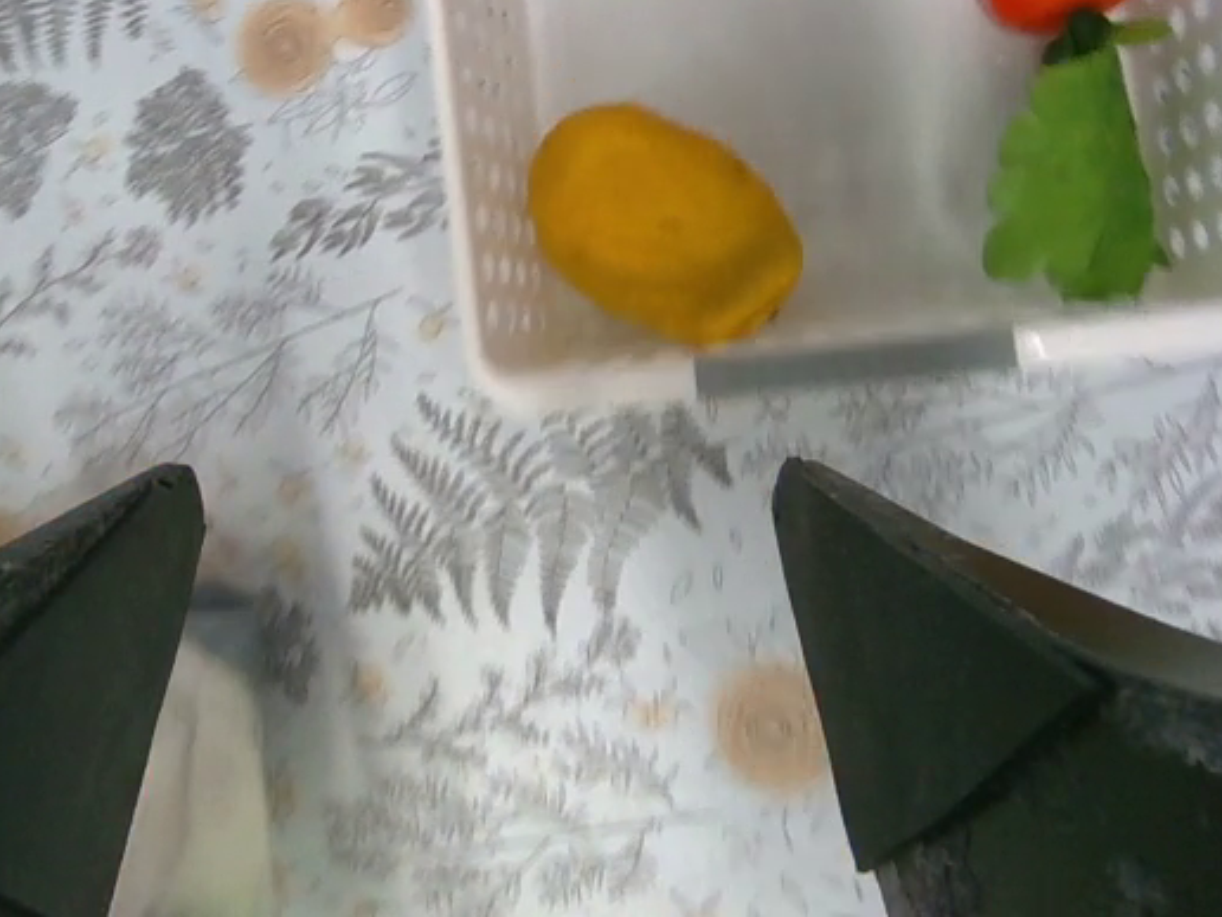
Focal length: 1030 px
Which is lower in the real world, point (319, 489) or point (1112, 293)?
point (319, 489)
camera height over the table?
~364 millimeters
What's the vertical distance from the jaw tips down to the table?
~222 millimeters
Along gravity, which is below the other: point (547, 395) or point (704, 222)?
point (704, 222)
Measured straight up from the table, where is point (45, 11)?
~0 millimeters
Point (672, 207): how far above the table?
~59 millimeters
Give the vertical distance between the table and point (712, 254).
~57 millimeters
